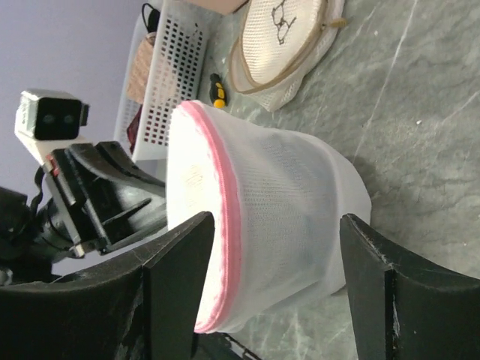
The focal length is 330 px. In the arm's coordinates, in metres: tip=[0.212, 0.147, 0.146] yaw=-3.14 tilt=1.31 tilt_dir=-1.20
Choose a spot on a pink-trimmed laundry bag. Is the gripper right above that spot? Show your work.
Pink-trimmed laundry bag: at (277, 187)
Going straight down, the gripper lands at: (441, 234)
Offset right in the image ≈ -0.039 m
Offset up in the image ≈ 0.026 m
Image right, in the arm's axes = (cos(yaw), sin(yaw)) = (cos(-3.14), sin(-3.14)) = (-1.000, -0.002)
Image up, in the arm's axes = (-sin(yaw), cos(yaw)) = (0.002, -1.000)
Move = offset right × image right + offset up × image up = -0.039 × (-1.000, -0.002) + 0.026 × (0.002, -1.000) = (0.039, -0.026) m
New position = tip + move = (0.212, 0.147) + (0.039, -0.026) = (0.251, 0.121) m
Length of the move = √(0.039² + (-0.026)²) = 0.047 m
Lined up (within 0.02 m)? 0.047 ≥ 0.02, so no
